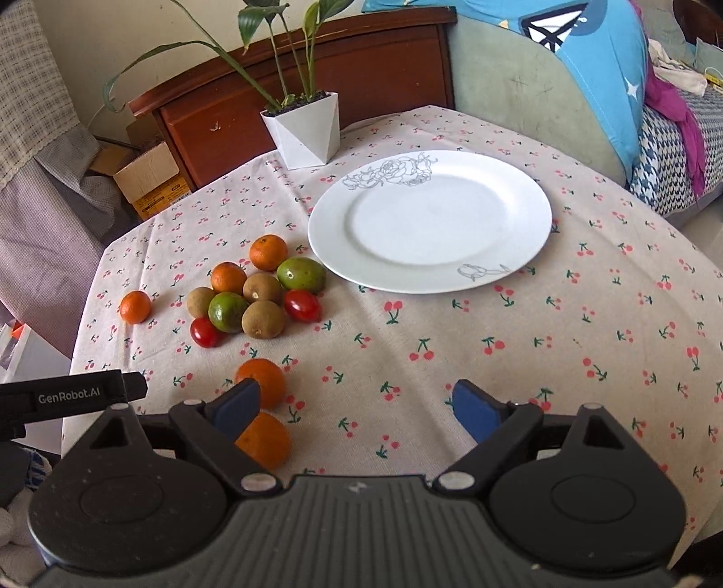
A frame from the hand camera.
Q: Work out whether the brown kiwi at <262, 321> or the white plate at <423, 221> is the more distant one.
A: white plate
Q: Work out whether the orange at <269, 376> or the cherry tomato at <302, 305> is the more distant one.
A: cherry tomato
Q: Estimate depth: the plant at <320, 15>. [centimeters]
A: 29.6
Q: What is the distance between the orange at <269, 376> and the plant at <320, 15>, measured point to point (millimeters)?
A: 409
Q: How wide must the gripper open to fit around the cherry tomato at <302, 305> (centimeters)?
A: 2.7
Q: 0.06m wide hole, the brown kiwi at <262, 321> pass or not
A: yes
